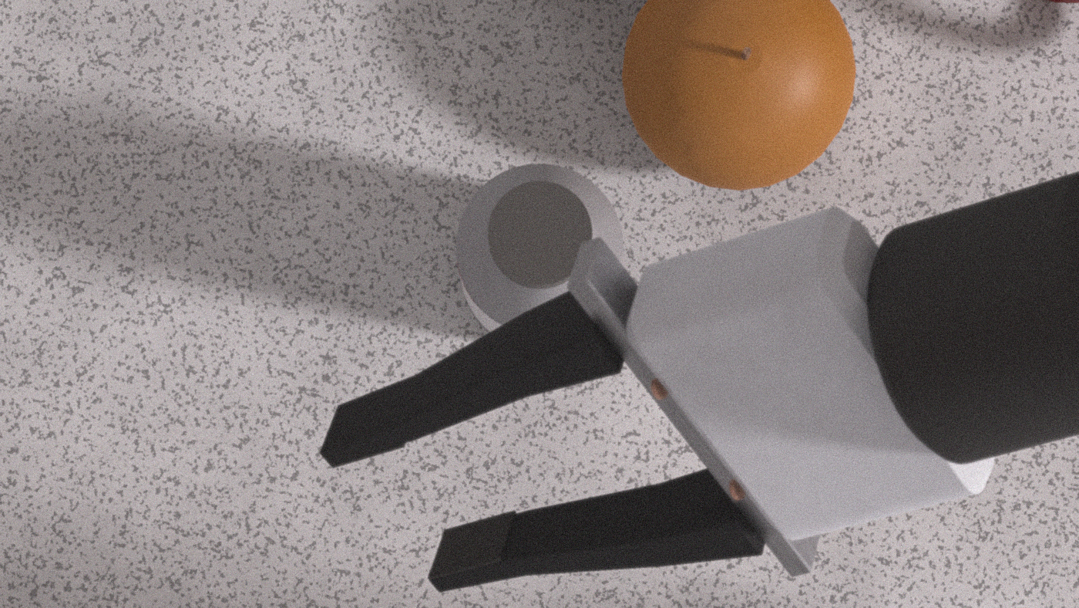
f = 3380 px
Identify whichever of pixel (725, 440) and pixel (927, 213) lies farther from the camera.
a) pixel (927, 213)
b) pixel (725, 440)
a
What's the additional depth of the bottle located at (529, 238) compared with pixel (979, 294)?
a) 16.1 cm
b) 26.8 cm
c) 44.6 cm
b
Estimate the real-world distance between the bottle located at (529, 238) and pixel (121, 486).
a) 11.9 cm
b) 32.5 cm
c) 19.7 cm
c
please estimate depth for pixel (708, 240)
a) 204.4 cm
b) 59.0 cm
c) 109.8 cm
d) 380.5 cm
c
